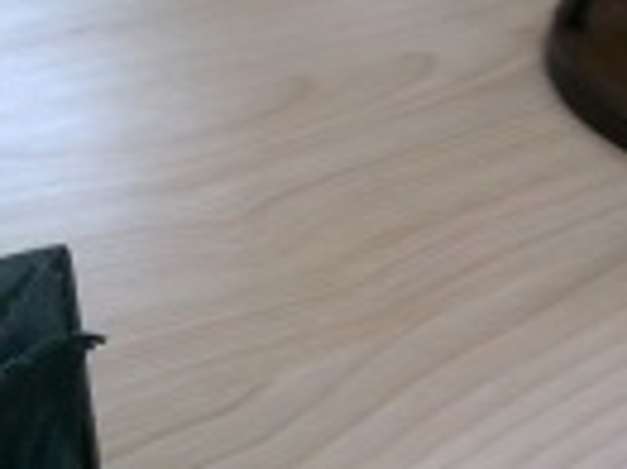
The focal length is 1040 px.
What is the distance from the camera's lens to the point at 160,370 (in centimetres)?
22.1

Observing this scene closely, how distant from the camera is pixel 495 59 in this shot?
1.082ft

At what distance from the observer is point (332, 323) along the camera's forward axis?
0.23 m

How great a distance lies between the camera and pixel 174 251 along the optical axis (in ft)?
0.81

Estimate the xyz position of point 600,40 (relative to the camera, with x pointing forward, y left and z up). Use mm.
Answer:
(322, -91, 62)

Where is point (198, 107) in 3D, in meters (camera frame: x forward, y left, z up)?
(0.292, 0.029, 0.034)

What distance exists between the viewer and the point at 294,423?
0.21 m

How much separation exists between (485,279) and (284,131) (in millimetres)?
72

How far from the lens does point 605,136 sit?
11.85 inches

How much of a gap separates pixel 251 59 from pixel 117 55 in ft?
0.12

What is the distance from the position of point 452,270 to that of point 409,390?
4.1 centimetres

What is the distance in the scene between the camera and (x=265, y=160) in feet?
0.91

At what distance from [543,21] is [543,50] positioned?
18 millimetres

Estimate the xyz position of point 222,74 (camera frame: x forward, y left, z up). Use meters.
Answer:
(0.306, 0.024, 0.045)

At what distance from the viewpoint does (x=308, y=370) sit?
0.22 meters

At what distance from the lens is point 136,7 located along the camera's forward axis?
0.33m

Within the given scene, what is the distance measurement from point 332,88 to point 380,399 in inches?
4.58
